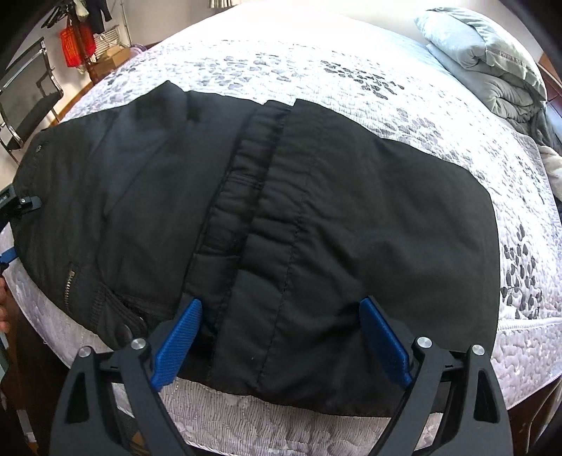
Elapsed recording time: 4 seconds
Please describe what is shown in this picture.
A black garment is laid out on a bed with a white and grey patterned cover, with blue-tipped gripper fingers in the foreground, another gripper at the left edge, and folded bedding at the upper right.
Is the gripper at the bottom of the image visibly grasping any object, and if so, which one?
Nothing is visibly grasped; its fingers are open.
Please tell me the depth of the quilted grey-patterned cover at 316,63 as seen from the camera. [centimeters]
Approximately 32.8 centimeters.
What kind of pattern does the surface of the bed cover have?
It has a mottled grey pattern on a white background.
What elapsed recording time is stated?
4 seconds
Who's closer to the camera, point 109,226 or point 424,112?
Point 109,226.
